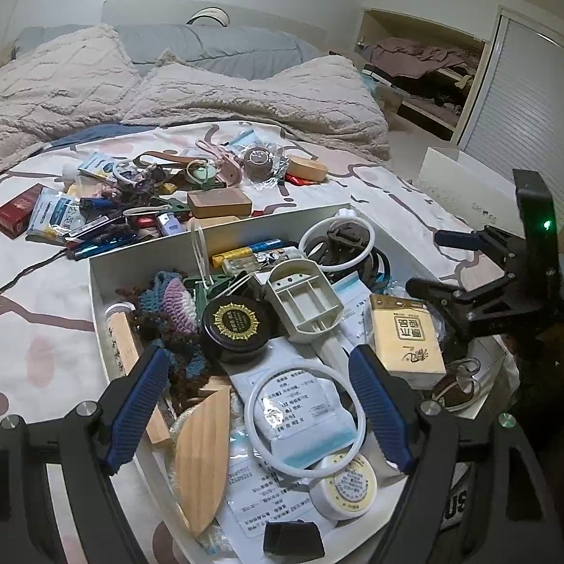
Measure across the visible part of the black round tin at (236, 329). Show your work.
Actual size ≈ 4.7 cm
Endpoints: (201, 323), (269, 335)
Apparent size = √((269 - 201)² + (335 - 323)²) = 69 px
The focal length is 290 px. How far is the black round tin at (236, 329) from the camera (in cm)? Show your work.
Distance from the camera = focal length × actual size / apparent size = 290 × 4.7 / 69 = 19.8 cm
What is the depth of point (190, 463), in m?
0.14
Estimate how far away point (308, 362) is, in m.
0.20
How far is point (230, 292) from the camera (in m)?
0.24
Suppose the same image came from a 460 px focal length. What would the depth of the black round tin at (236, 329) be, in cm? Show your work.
Distance from the camera = focal length × actual size / apparent size = 460 × 4.7 / 69 = 31.3 cm
